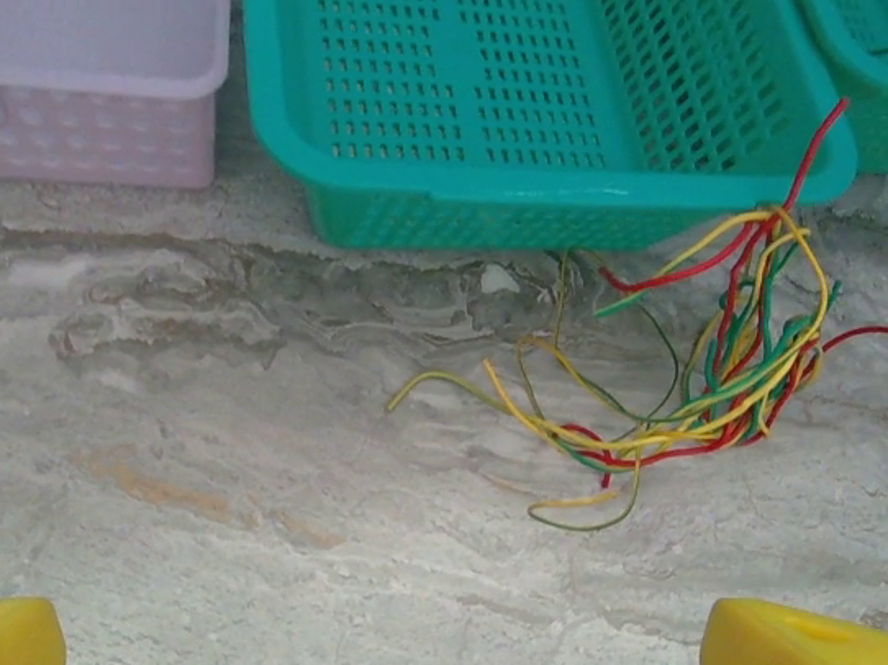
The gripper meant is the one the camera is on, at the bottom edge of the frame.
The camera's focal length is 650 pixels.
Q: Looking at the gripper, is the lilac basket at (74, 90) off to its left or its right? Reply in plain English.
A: To line up with the lilac basket at (74, 90), the gripper must shift left.
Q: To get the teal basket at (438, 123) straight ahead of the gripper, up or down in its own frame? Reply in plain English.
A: In the gripper's frame, the vertical direction toward the teal basket at (438, 123) is up.
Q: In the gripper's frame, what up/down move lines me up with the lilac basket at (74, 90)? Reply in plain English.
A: For the arm to point straight at the lilac basket at (74, 90), its up/down shift in gripper coordinates is 7.1 cm up.
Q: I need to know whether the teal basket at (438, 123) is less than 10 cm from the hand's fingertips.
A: no
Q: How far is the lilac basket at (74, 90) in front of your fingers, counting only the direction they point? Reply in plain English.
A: The gripper's remaining advance to be level with the lilac basket at (74, 90) is 20.1 cm.
